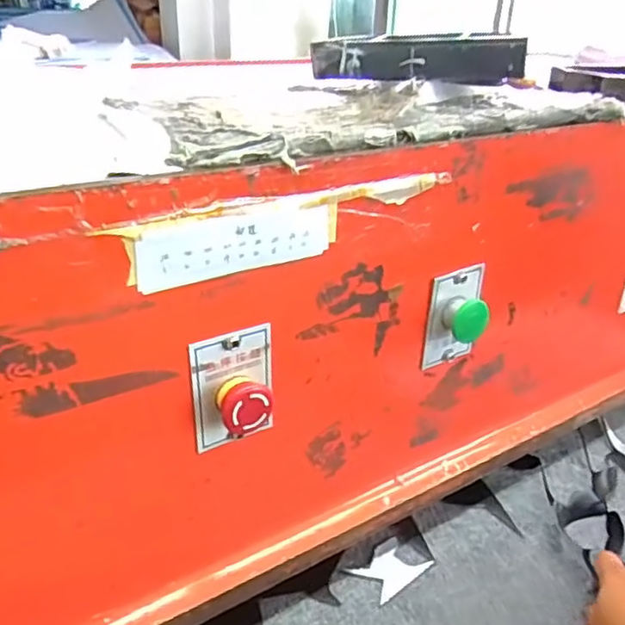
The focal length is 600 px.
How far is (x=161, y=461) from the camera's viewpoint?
1.383ft

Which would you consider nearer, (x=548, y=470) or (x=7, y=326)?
(x=7, y=326)

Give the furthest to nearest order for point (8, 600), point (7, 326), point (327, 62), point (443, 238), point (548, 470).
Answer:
point (548, 470), point (327, 62), point (443, 238), point (8, 600), point (7, 326)

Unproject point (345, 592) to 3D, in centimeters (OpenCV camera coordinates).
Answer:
(3.0, 25.7, 55.4)

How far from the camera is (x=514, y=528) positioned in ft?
2.073

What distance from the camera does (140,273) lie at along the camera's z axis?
0.350m

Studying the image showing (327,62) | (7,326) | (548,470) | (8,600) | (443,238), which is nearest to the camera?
(7,326)

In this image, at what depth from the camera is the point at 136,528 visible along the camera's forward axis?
0.437 meters

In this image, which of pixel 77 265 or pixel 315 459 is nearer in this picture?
pixel 77 265

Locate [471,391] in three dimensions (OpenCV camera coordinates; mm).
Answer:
(155, 77, 587)

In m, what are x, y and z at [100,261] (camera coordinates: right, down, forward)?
(-0.117, -0.028, 0.334)

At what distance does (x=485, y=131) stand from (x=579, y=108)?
4.04 inches

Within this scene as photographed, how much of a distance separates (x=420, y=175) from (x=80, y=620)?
0.407 metres

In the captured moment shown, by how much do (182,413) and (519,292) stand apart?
34.0 centimetres

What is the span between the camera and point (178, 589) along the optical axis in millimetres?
468

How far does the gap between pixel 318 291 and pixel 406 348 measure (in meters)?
0.122

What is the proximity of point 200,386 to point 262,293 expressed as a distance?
0.076 meters

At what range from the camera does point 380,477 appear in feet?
1.881

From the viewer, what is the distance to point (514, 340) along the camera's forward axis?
1.969ft

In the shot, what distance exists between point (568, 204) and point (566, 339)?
0.181m

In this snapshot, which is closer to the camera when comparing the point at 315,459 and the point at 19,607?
the point at 19,607

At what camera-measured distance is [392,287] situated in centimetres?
47.2

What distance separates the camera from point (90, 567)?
1.410 ft
